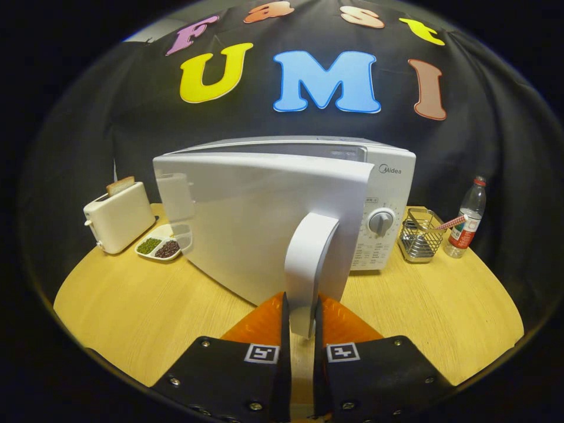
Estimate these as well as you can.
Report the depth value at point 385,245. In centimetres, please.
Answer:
About 26.7 cm
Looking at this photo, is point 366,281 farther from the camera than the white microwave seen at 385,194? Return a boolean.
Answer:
True
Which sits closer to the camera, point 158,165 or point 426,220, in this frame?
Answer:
Point 158,165
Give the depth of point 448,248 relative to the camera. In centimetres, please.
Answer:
About 30.7 cm
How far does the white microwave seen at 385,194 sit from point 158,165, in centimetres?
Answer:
About 31.8 cm
